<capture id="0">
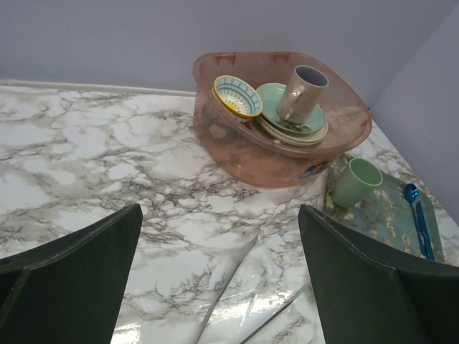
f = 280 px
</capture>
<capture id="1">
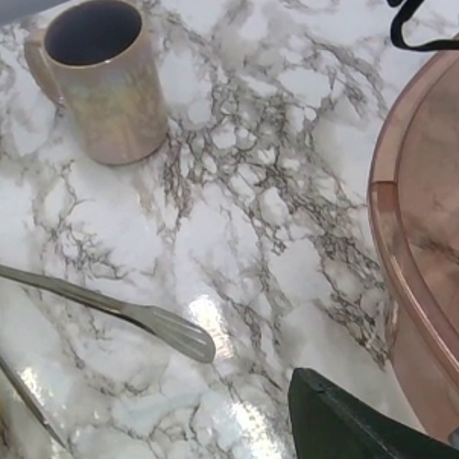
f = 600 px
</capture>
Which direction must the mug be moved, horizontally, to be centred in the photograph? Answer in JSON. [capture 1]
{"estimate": "right"}
